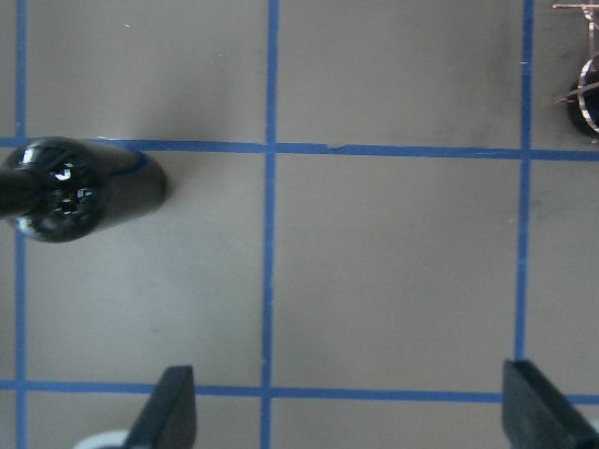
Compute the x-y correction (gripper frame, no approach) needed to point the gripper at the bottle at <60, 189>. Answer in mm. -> 166 millimeters left and 43 millimeters up
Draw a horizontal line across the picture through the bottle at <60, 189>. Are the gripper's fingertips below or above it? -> below
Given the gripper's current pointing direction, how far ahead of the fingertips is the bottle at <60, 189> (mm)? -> 160 millimeters
